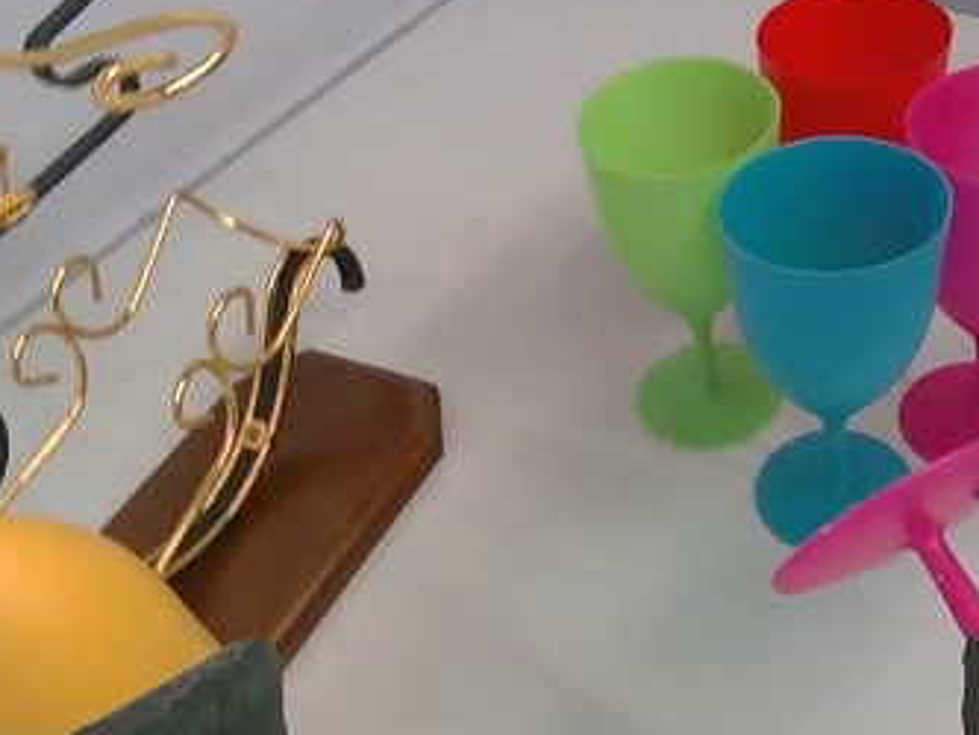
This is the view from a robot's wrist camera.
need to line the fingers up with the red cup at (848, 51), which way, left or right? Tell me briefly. Easy: right.
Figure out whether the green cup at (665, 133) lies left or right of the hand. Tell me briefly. right
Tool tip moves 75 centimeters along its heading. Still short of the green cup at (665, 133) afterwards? no
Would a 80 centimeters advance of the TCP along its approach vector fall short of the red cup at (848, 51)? no
